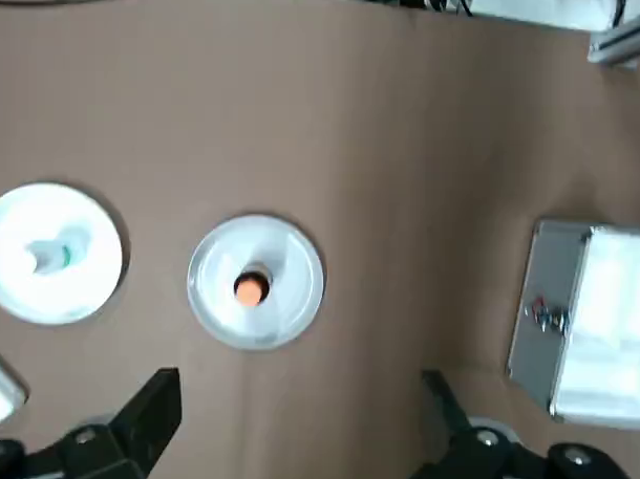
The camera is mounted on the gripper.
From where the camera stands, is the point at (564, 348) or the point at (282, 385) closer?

the point at (564, 348)

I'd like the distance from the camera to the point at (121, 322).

approximately 56.7 centimeters

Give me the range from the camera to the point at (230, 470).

approximately 60.2 centimeters

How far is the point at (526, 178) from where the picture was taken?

approximately 58.9 centimeters

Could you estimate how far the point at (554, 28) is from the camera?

approximately 56.8 centimeters

